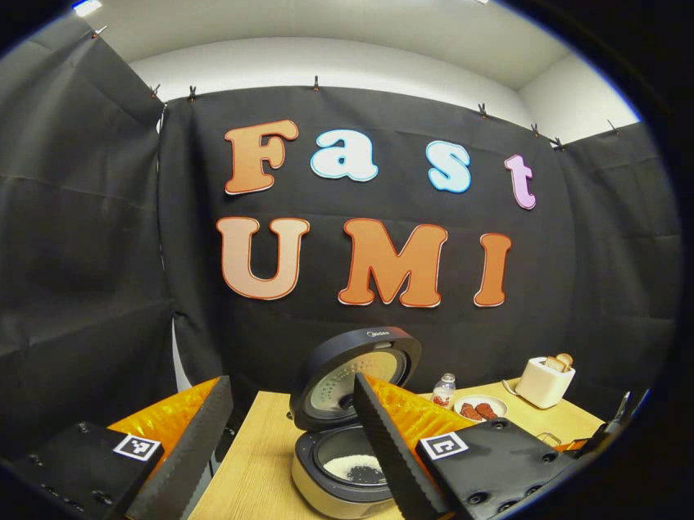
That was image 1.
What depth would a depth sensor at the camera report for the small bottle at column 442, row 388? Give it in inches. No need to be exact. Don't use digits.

twenty-five inches

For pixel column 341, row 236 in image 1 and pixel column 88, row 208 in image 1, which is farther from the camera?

pixel column 341, row 236 in image 1

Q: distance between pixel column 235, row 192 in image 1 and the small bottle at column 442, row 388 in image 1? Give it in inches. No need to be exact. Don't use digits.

thirty-nine inches

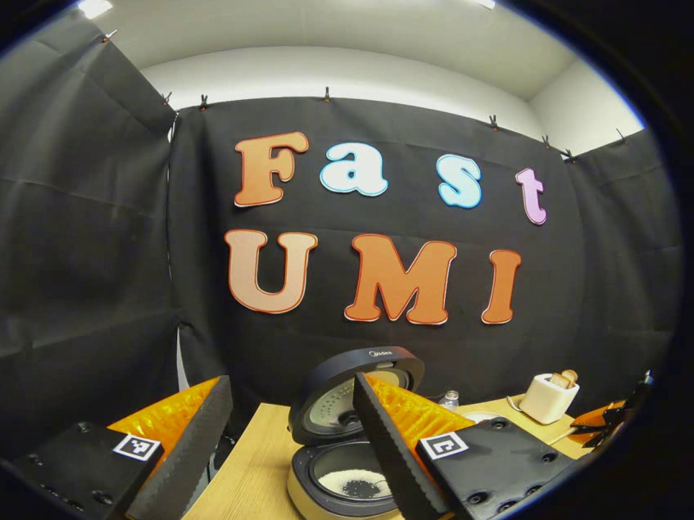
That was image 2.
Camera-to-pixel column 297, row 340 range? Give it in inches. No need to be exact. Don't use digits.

thirty-three inches

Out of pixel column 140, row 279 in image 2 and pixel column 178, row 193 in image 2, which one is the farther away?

pixel column 178, row 193 in image 2

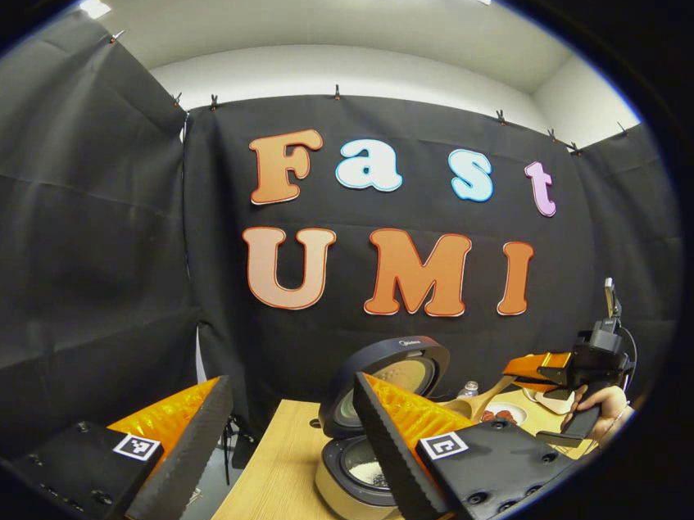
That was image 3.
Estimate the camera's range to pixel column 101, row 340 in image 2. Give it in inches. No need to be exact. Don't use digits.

sixteen inches

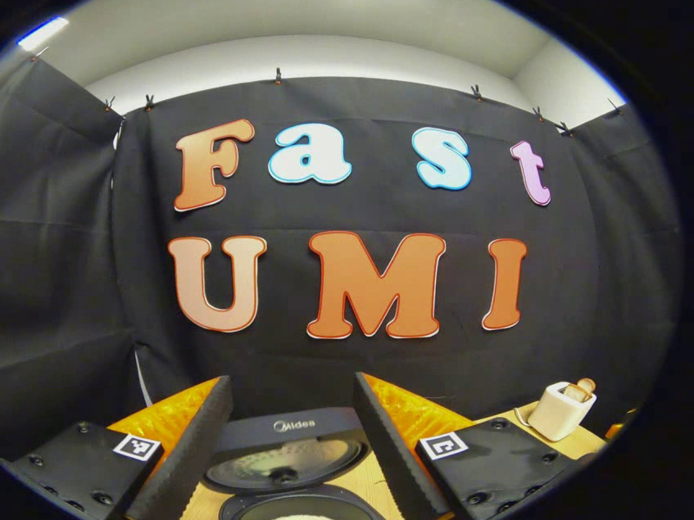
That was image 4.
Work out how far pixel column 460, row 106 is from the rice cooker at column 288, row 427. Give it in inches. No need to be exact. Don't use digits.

forty-three inches

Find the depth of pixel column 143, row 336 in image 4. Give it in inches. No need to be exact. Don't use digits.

twenty-six inches

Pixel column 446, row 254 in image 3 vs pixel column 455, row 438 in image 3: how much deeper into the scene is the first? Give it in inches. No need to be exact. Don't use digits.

thirty-one inches

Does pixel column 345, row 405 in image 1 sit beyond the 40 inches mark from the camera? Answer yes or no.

no

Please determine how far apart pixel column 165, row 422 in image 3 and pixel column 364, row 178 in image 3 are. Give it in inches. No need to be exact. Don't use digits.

thirty-seven inches

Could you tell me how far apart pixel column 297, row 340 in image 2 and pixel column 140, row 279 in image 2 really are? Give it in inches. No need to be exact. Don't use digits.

twenty-three inches

